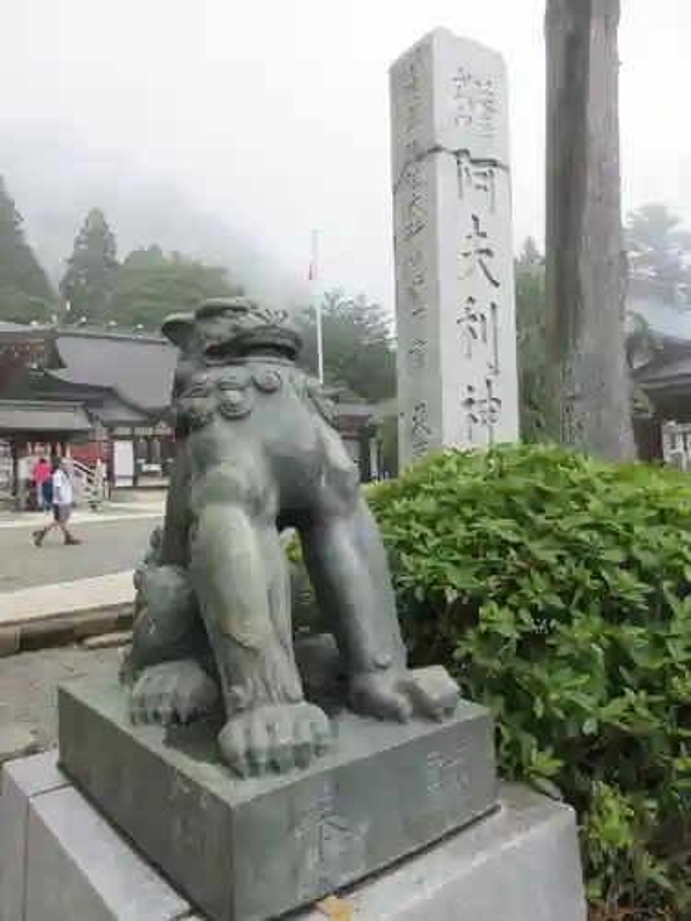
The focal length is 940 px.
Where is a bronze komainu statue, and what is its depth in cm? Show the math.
Location: (245, 560)
Opposite edges: (231, 299), (290, 767)
Size in pixels = √((290 − 231)² + (767 − 299)²) = 472 px
Actual size ≈ 105.4 cm
Depth = focal length × actual size / size in pixels = 940 × 105.4 / 472 = 209.9 cm
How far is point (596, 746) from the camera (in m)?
2.313
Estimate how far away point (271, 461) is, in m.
2.090
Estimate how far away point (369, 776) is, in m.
1.884
